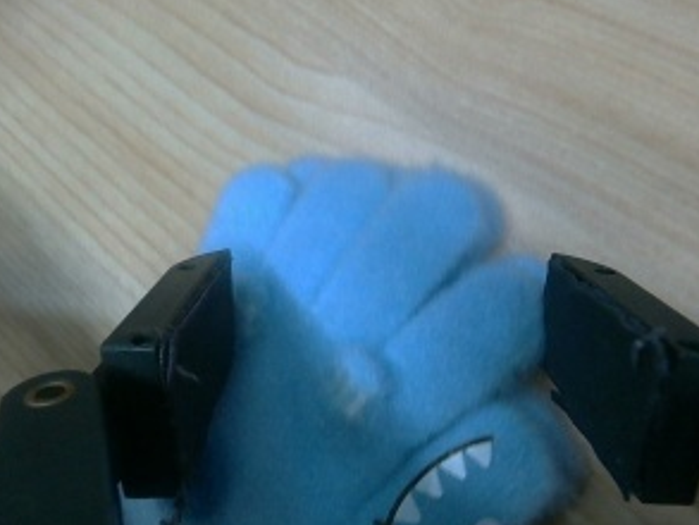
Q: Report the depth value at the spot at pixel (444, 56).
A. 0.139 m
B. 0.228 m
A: A. 0.139 m
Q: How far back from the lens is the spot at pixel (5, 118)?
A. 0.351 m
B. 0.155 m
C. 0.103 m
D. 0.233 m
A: B. 0.155 m
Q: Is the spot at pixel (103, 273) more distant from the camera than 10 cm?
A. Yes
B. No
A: A. Yes
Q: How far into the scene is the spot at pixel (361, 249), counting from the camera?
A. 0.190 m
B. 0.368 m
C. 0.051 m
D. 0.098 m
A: D. 0.098 m
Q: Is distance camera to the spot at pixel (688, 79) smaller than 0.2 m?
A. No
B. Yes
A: B. Yes
